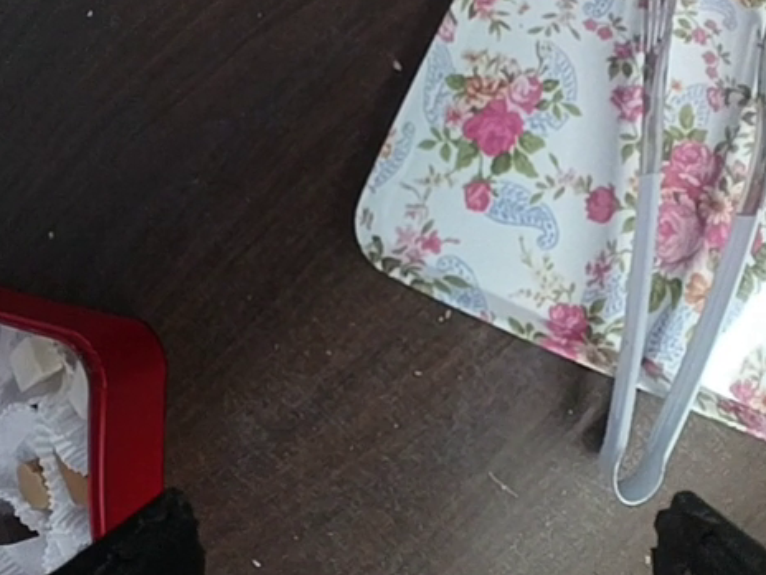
**Question:** Locate the floral tray near (x=497, y=200) first; is the red box near (x=119, y=349) on its left or right side in the image?
**Answer:** left

**Question:** Which vertical direction in the frame gets the floral tray near (x=497, y=200) over to the red box near (x=119, y=349)?
**Answer:** down

